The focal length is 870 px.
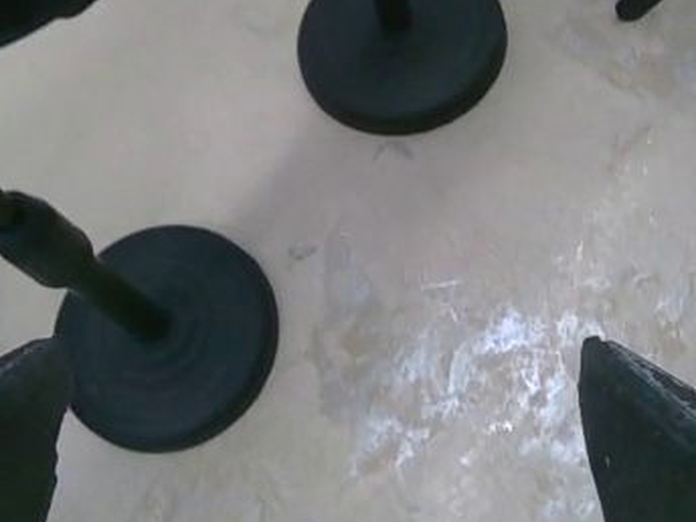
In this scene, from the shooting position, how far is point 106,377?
16.01 inches

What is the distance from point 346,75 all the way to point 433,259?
0.106 metres

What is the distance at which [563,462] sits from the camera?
0.373 m

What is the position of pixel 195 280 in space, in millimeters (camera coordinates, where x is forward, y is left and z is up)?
(417, 72, -9)

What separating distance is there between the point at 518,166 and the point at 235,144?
147mm

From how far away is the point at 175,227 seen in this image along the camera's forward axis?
43.1cm

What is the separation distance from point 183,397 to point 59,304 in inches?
3.64

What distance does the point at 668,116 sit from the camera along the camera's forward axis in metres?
0.416

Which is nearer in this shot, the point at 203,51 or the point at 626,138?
the point at 626,138

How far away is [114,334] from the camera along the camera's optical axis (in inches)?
16.19

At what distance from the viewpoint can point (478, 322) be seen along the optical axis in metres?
0.400

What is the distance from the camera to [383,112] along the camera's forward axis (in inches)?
16.97

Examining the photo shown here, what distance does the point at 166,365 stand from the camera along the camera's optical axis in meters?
0.403

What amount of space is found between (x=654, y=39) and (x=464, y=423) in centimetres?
21.7

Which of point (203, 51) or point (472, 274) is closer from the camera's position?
point (472, 274)

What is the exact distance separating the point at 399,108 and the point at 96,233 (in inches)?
6.69

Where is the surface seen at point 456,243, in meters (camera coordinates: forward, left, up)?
(0.415, -0.052, 0.009)

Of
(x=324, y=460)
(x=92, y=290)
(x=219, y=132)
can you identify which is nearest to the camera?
(x=92, y=290)

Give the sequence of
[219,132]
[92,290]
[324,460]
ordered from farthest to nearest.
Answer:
1. [219,132]
2. [324,460]
3. [92,290]

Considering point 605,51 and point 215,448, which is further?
point 605,51

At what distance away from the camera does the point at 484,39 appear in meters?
0.434

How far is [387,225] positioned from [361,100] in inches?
2.58

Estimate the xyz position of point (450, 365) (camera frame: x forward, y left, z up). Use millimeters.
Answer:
(396, -46, -47)
